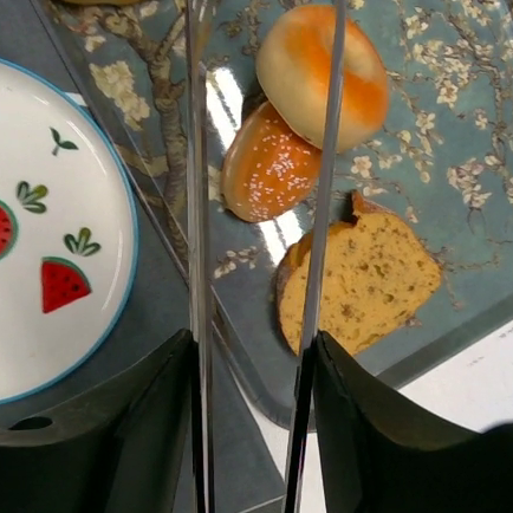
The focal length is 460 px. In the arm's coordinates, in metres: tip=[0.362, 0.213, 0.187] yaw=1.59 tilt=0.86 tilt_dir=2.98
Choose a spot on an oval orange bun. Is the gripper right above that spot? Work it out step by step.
Oval orange bun: at (323, 71)
Going straight down, the gripper lands at: (212, 301)
Offset right in the image: about 0.049 m
Offset up in the image: about 0.124 m
Image right, in the arm's axes = (cos(yaw), sin(yaw)) = (cos(1.59), sin(1.59)) = (-0.019, 1.000)
Image up, in the arm's axes = (-sin(yaw), cos(yaw)) = (-1.000, -0.019)
Move = offset right * image right + offset up * image up = 0.049 * (-0.019, 1.000) + 0.124 * (-1.000, -0.019) = (-0.125, 0.047) m
Target = tip + move = (0.362, 0.213) + (-0.125, 0.047) = (0.237, 0.260) m
Distance to move = sqrt((-0.125)^2 + 0.047^2) = 0.134 m
Lined up (within 0.02 m)? 0.134 >= 0.02, so no
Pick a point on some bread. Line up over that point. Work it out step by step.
Bread: at (271, 163)
Going straight down, the gripper lands at: (212, 301)
Offset right in the image: about 0.029 m
Offset up in the image: about 0.081 m
Image right, in the arm's axes = (cos(yaw), sin(yaw)) = (cos(1.59), sin(1.59)) = (-0.019, 1.000)
Image up, in the arm's axes = (-sin(yaw), cos(yaw)) = (-1.000, -0.019)
Move = offset right * image right + offset up * image up = 0.029 * (-0.019, 1.000) + 0.081 * (-1.000, -0.019) = (-0.082, 0.027) m
Target = tip + move = (0.362, 0.213) + (-0.082, 0.027) = (0.280, 0.240) m
Distance to move = sqrt((-0.082)^2 + 0.027^2) = 0.086 m
Lined up before moving (within 0.02 m)? 0.086 >= 0.02, so no
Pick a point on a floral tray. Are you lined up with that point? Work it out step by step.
Floral tray: at (486, 104)
Going straight down, the gripper lands at: (212, 301)
Offset right in the image: about 0.197 m
Offset up in the image: about 0.143 m
Image right, in the arm's axes = (cos(yaw), sin(yaw)) = (cos(1.59), sin(1.59)) = (-0.019, 1.000)
Image up, in the arm's axes = (-sin(yaw), cos(yaw)) = (-1.000, -0.019)
Move = offset right * image right + offset up * image up = 0.197 * (-0.019, 1.000) + 0.143 * (-1.000, -0.019) = (-0.147, 0.194) m
Target = tip + move = (0.362, 0.213) + (-0.147, 0.194) = (0.215, 0.407) m
Distance to move = sqrt((-0.147)^2 + 0.194^2) = 0.243 m
Lined up (within 0.02 m)? 0.243 >= 0.02, so no
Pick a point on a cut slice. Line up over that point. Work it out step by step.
Cut slice: at (368, 281)
Going straight down, the gripper lands at: (212, 301)
Offset right in the image: about 0.099 m
Offset up in the image: about 0.014 m
Image right, in the arm's axes = (cos(yaw), sin(yaw)) = (cos(1.59), sin(1.59)) = (-0.019, 1.000)
Image up, in the arm's axes = (-sin(yaw), cos(yaw)) = (-1.000, -0.019)
Move = offset right * image right + offset up * image up = 0.099 * (-0.019, 1.000) + 0.014 * (-1.000, -0.019) = (-0.016, 0.099) m
Target = tip + move = (0.362, 0.213) + (-0.016, 0.099) = (0.346, 0.312) m
Distance to move = sqrt((-0.016)^2 + 0.099^2) = 0.100 m
Lined up before moving (within 0.02 m)? 0.100 >= 0.02, so no
